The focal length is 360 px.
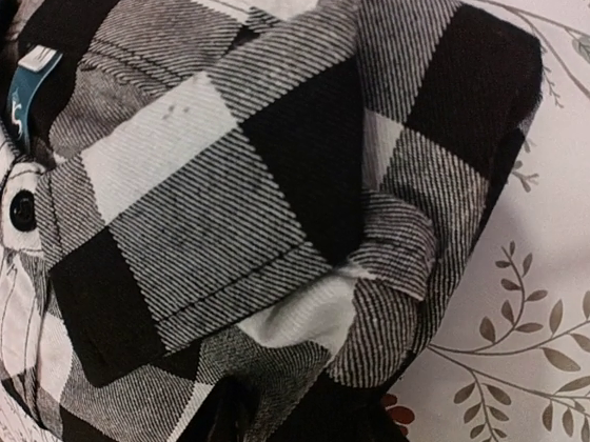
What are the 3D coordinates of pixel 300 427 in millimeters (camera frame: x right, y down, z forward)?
(1, 44, 68)

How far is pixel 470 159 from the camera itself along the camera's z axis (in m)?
0.065

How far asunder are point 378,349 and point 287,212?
0.031 metres

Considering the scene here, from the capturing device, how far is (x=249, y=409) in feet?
0.274

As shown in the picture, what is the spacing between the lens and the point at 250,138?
63 mm

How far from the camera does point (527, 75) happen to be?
6.3 cm

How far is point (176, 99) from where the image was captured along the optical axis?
0.066 metres

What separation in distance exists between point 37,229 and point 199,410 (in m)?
0.066

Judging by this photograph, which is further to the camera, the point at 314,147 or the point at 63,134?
the point at 63,134

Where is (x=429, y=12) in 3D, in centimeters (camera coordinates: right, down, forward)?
(3.1, -4.7, 6.7)

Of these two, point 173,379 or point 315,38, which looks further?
point 173,379

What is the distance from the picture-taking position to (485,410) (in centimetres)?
8.2

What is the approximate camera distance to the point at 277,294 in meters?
0.067

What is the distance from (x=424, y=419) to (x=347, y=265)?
6.1cm

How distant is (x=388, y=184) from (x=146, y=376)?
0.262ft

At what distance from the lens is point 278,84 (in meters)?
0.061

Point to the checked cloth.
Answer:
(219, 167)
